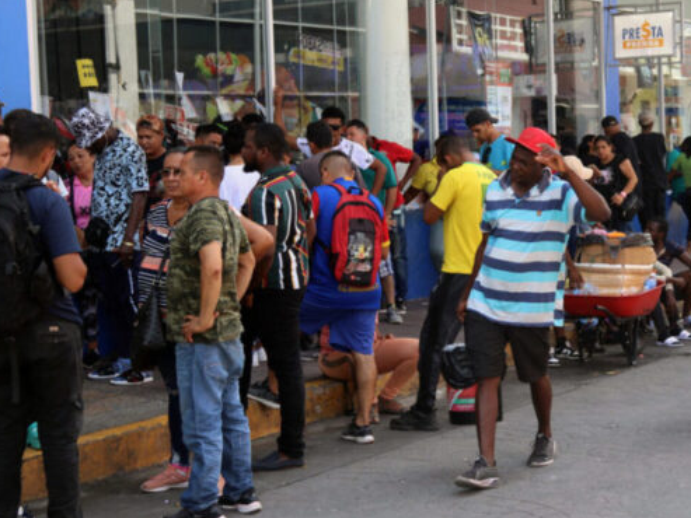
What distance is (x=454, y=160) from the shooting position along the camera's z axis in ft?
24.6

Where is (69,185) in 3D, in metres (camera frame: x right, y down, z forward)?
(-1.94, -0.52, 8.17)

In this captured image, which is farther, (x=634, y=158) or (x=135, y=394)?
(x=634, y=158)

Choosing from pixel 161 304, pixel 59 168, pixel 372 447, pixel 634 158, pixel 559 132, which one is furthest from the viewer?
pixel 559 132

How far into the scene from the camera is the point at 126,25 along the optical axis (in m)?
10.2

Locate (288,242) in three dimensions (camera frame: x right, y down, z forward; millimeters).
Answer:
(-317, -89, 6398)

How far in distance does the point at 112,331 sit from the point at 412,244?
492 cm

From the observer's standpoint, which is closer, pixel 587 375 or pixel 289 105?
pixel 587 375

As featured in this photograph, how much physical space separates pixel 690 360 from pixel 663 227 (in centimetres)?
137

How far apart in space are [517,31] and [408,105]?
295cm

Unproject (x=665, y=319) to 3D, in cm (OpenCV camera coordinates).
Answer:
(299, 57, 1077)

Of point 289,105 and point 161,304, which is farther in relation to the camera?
point 289,105

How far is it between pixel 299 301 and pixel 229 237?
1.20 metres

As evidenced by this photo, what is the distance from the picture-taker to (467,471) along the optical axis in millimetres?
6196

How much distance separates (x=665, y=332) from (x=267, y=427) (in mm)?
4741

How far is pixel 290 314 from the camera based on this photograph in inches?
252

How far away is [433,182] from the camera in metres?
11.6

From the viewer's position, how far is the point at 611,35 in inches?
651

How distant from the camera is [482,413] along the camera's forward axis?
605cm

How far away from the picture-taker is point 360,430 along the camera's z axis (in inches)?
283

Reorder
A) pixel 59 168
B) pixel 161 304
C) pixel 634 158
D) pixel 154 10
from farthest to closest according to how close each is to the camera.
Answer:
pixel 634 158 > pixel 154 10 > pixel 59 168 > pixel 161 304

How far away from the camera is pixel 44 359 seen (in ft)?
15.4

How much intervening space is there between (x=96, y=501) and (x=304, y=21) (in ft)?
22.8
